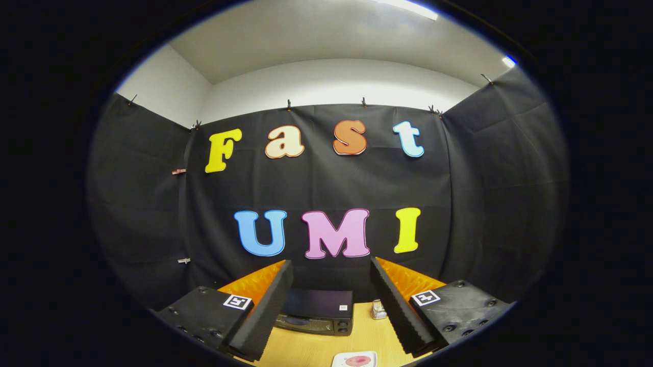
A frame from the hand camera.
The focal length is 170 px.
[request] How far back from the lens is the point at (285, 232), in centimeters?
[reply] 86.7
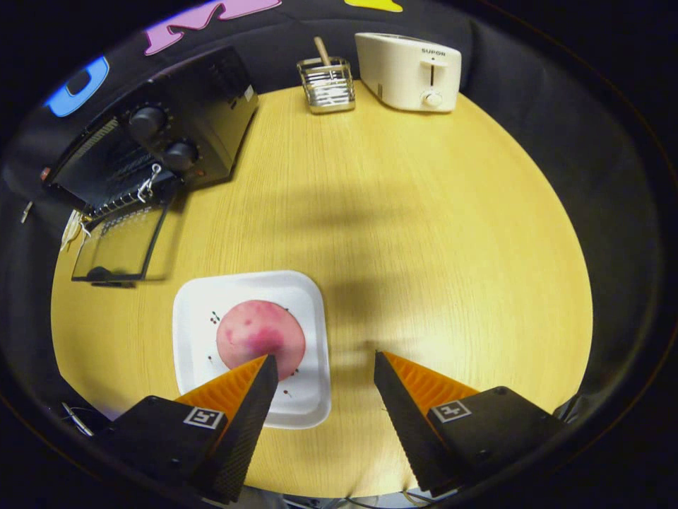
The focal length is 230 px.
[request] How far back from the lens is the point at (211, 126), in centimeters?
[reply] 17.9
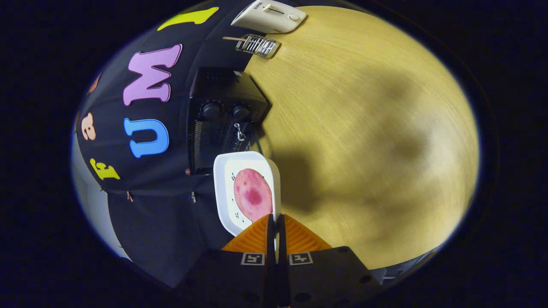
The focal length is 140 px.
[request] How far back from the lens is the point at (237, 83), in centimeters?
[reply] 30.1
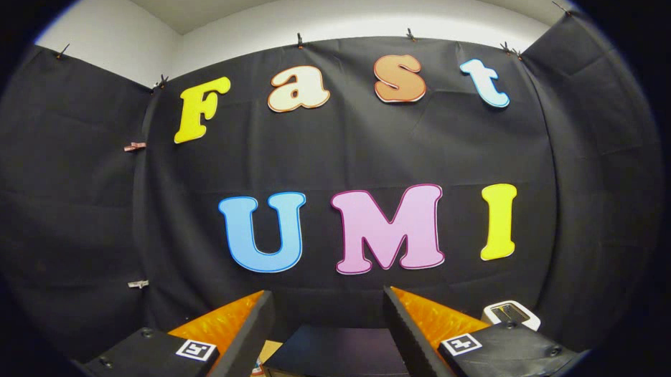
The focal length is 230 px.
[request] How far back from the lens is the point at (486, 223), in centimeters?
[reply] 69.6
